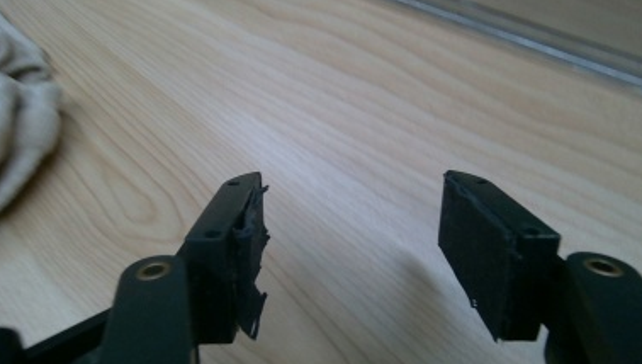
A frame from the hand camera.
<question>Depth estimate for the spot at (x=95, y=221), please. Report lengths in centimeters. Tell me briefly.</question>
<answer>The distance from the camera to the spot at (x=95, y=221) is 13.2 cm.</answer>
<question>How far away does the spot at (x=430, y=106) sit from the point where this was shot in centimeters? Tell me briefly.</question>
<answer>The range from the camera to the spot at (x=430, y=106) is 15.4 cm.</answer>
<question>Give the depth of the spot at (x=157, y=155) relative to the camera. Report lengths in centimeters. Tell me briefly.</question>
<answer>The estimated depth of the spot at (x=157, y=155) from the camera is 14.6 cm.</answer>
<question>I'd like the distance from the camera to the spot at (x=136, y=79). Report lengths in centimeters. Tell me briefly.</question>
<answer>The depth of the spot at (x=136, y=79) is 17.0 cm.</answer>
<question>Along the viewing direction, how far away is the spot at (x=187, y=130) in centimeters? Tell me briefly.</question>
<answer>The distance between the lens and the spot at (x=187, y=130) is 15.2 cm.</answer>
